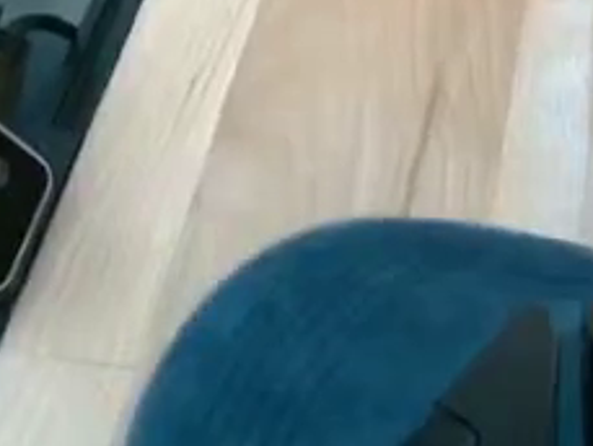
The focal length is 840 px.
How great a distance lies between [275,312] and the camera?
204mm

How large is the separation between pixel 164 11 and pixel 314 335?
160mm

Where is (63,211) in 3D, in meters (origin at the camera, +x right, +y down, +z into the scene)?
(-0.071, -0.004, 0.285)

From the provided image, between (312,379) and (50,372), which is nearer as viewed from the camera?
(312,379)

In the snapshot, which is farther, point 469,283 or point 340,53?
point 340,53

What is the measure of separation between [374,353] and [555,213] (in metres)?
0.080

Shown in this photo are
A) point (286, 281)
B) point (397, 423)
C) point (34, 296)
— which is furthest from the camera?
point (34, 296)

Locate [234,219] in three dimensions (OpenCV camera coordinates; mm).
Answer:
(-18, -1, 267)

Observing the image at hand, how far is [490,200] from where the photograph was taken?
0.805ft

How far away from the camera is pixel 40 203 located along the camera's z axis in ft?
0.901

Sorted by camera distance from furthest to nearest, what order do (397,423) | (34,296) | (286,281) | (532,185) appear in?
(34,296)
(532,185)
(286,281)
(397,423)

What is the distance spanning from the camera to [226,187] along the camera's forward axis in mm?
272

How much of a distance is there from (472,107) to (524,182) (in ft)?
0.105

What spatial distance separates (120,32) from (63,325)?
0.108m

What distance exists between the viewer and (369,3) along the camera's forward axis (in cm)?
28.9

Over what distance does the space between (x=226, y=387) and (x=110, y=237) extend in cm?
9.4

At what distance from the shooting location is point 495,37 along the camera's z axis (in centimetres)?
26.9

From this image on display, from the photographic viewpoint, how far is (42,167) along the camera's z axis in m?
0.274

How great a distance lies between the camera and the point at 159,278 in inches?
10.45

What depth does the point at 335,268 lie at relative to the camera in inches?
8.16

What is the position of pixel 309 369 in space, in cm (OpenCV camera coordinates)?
(0.4, 3.3, 19.5)

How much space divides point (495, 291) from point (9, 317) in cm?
15.3

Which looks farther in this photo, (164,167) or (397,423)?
(164,167)
